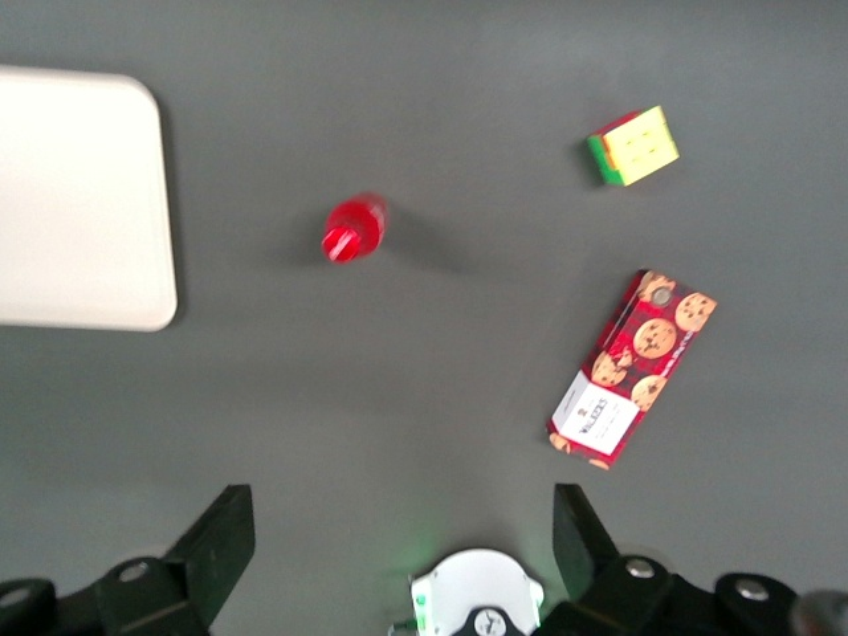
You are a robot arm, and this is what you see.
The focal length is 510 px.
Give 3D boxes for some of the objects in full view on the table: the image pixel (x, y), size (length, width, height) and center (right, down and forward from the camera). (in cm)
1. red bottle: [355, 228]; [4.4, 4.3, 17.9]; [-5.8, -9.3, 47.9] cm
2. yellow puzzle cube: [632, 147]; [6.9, 6.0, 5.3]; [21.0, -17.8, 52.4] cm
3. red cookie box: [657, 318]; [23.7, 9.4, 3.9]; [23.8, 6.1, 61.1] cm

